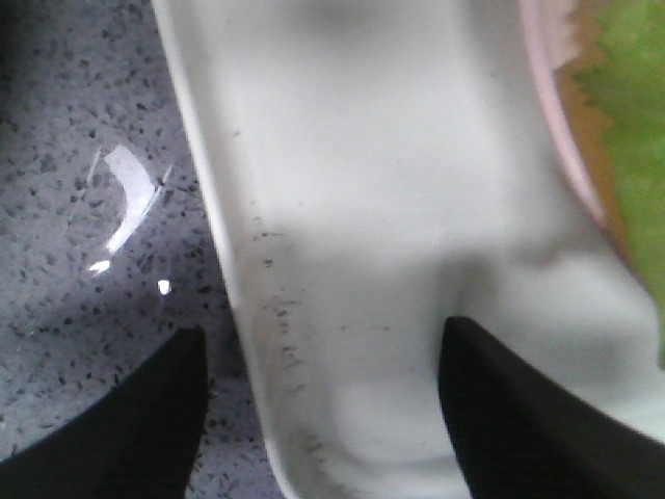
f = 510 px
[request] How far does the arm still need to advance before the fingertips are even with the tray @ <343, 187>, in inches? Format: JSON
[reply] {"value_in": 0.7}
